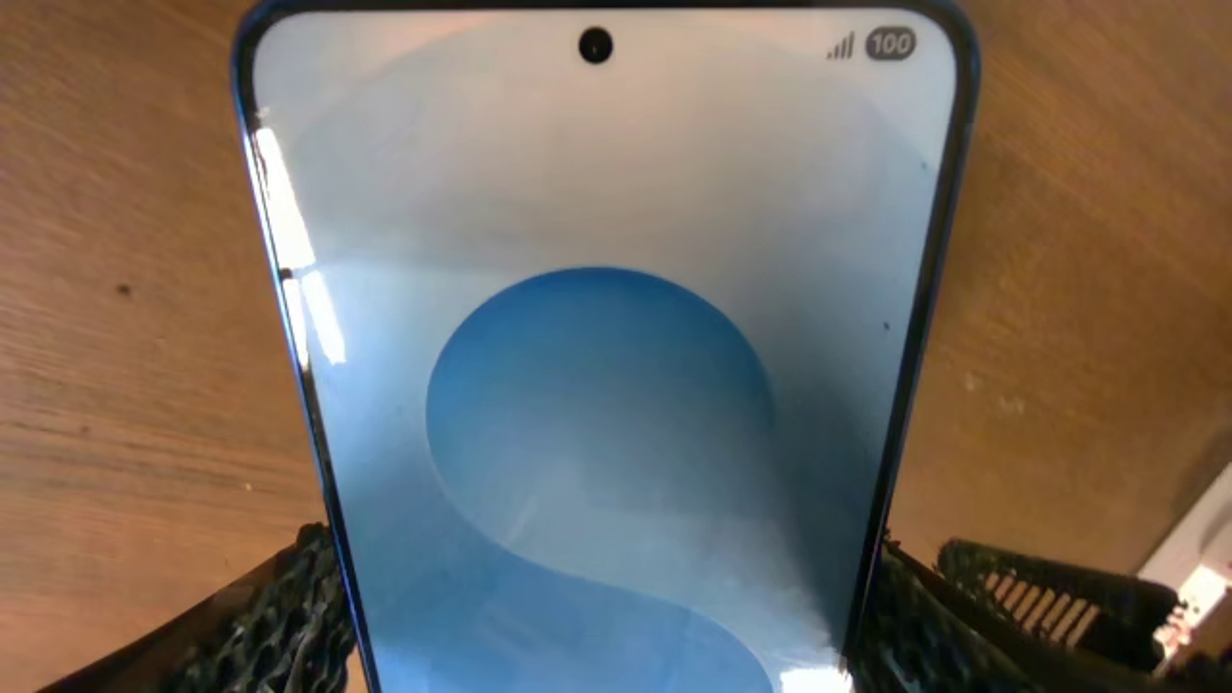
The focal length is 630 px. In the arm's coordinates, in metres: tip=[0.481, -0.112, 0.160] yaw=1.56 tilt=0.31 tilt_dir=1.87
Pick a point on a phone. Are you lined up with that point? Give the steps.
Phone: pixel (605, 203)
Going straight down, the gripper lands at: (610, 569)
Gap right in the image: about -0.003 m
Gap up in the image: about 0.056 m
Image right, in the arm's axes = (cos(yaw), sin(yaw)) = (cos(1.56), sin(1.56)) = (0.011, 1.000)
Image up, in the arm's axes = (-sin(yaw), cos(yaw)) = (-1.000, 0.011)
Move = gap right * image right + gap up * image up = -0.003 * (0.011, 1.000) + 0.056 * (-1.000, 0.011) = (-0.056, -0.002) m
Target = tip + move = (0.481, -0.112) + (-0.056, -0.002) = (0.425, -0.114) m
Length of the move = sqrt((-0.056)^2 + (-0.002)^2) = 0.056 m
Lined up (within 0.02 m)? 0.056 >= 0.02, so no
